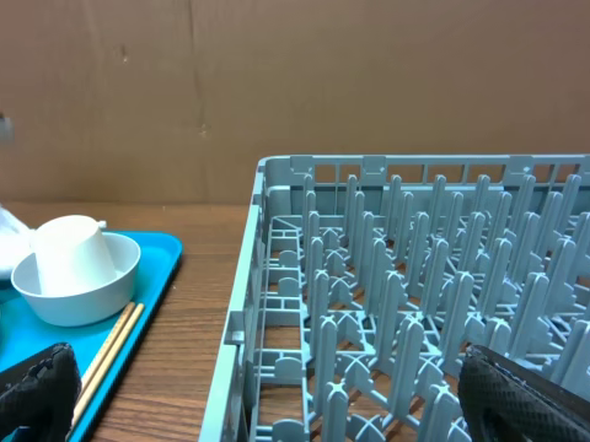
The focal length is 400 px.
Tell me the distance from the viewpoint to the spot at pixel (467, 140). Give it in centimetres. No need to be exact.
Answer:
about 59 centimeters
Tell me the distance from the viewpoint to the spot at pixel (562, 93). Give it in centimetres. No need to be exact.
Answer:
about 55 centimeters
Tell me the distance from the viewpoint to the spot at pixel (239, 317). Give it in centimetres. No need to be exact.
Answer:
about 24 centimeters
